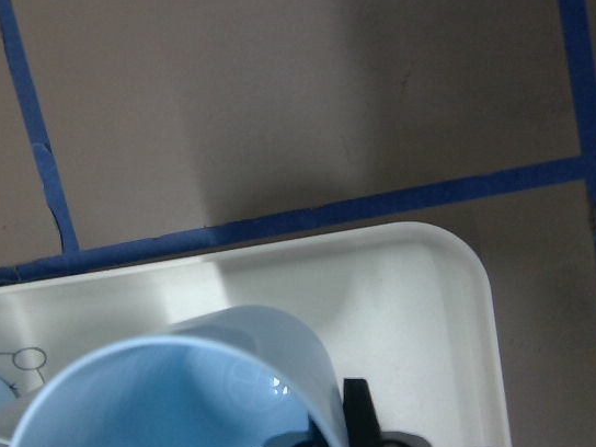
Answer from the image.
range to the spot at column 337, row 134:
9 inches.
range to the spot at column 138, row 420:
7 inches.
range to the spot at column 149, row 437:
7 inches.
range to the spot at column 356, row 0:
8 inches.
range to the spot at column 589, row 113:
8 inches.
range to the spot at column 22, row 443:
5 inches.
